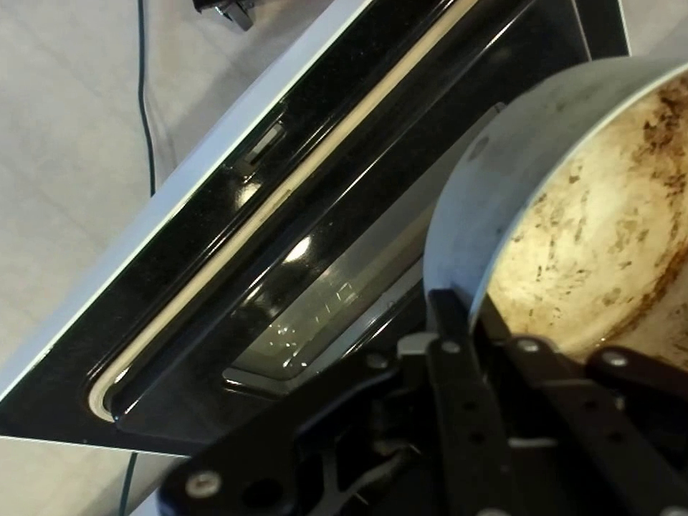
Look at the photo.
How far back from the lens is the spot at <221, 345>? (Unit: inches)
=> 20.2 inches
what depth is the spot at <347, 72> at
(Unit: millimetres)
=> 429 millimetres
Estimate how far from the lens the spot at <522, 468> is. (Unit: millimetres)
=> 89 millimetres
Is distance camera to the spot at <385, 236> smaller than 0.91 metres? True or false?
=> true
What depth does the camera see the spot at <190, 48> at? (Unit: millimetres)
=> 1017 millimetres
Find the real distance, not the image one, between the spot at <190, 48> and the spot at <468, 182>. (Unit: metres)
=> 0.990 metres
